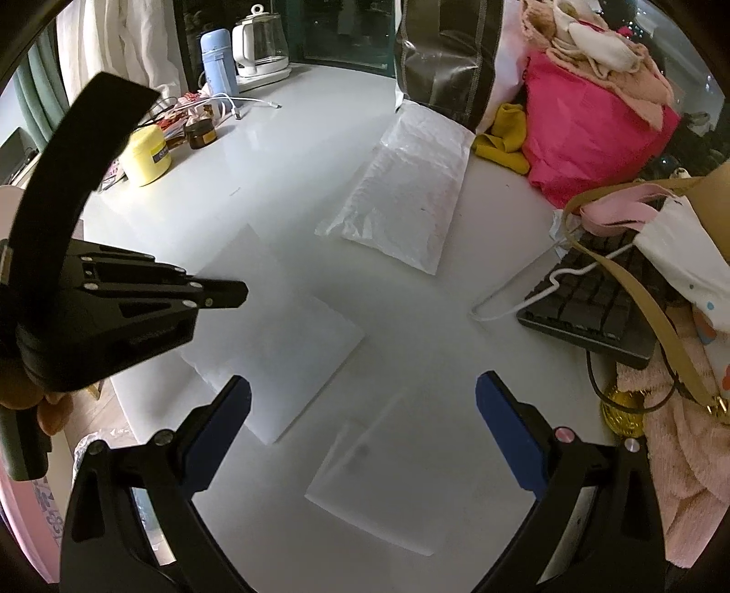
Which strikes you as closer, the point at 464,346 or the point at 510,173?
the point at 464,346

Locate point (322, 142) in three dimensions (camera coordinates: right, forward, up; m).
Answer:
(-0.057, 0.353, 0.229)

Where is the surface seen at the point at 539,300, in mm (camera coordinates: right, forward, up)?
(140, 189, 1)

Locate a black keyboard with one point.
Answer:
[593, 301]

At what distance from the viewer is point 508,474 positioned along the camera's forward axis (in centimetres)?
14.9

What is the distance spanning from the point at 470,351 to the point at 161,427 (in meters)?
0.24

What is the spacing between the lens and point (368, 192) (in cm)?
25.1

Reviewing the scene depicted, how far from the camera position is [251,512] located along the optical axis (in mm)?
130

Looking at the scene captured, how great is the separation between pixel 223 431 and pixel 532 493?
205 millimetres

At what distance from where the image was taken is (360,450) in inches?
6.26

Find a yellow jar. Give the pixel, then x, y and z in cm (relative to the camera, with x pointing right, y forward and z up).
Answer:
(148,152), at (-31.1, 27.3, 21.7)

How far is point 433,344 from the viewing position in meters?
0.20

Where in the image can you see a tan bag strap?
[638,292]

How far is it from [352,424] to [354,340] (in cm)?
6.0

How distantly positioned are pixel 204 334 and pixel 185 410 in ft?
0.20

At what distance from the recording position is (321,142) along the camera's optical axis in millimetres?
353

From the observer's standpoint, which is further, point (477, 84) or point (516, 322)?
point (477, 84)

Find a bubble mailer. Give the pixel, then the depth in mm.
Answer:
(401, 200), 245 mm

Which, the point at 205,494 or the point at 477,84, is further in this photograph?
the point at 477,84

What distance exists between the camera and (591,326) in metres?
0.15

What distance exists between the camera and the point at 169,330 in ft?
0.31
